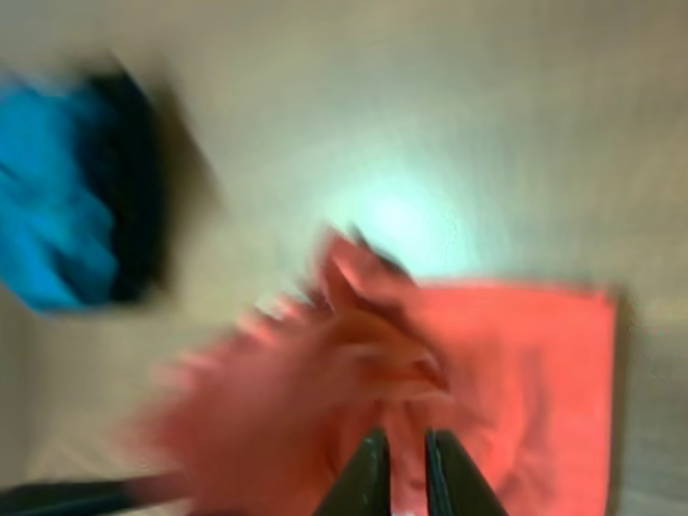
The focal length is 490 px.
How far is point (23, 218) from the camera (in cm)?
48.4
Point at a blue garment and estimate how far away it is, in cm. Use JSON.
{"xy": [38, 213], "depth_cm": 46.2}
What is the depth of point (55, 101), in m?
0.45
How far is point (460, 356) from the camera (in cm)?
29.4
